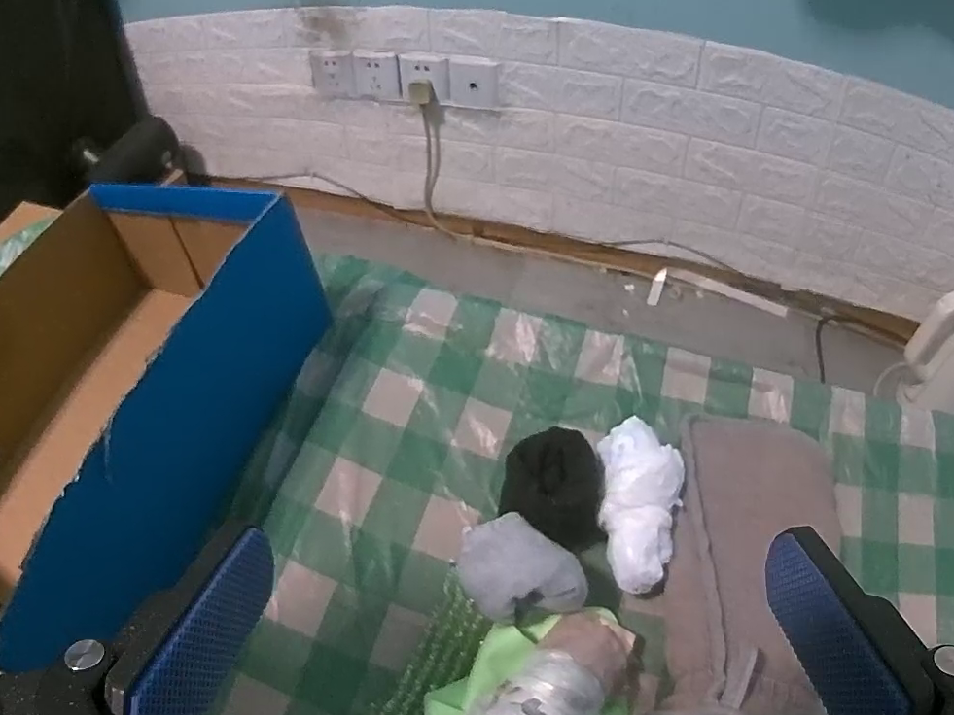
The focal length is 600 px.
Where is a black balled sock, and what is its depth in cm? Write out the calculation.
Location: (553, 483)
Endpoints: (502, 480), (603, 496)
Size in the image = √((603 - 502)² + (496 - 480)²) = 102 px
Physical size ≈ 5.2 cm
Depth = focal length × physical size / size in the image = 600 × 5.2 / 102 = 30.6 cm
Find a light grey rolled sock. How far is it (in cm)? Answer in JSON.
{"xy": [519, 565], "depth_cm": 26.6}
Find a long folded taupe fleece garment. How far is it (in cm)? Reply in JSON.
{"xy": [748, 561], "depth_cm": 29.1}
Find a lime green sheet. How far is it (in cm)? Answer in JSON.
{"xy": [461, 697], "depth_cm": 25.6}
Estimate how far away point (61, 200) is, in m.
0.92
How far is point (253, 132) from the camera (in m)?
1.03
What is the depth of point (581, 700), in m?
0.23
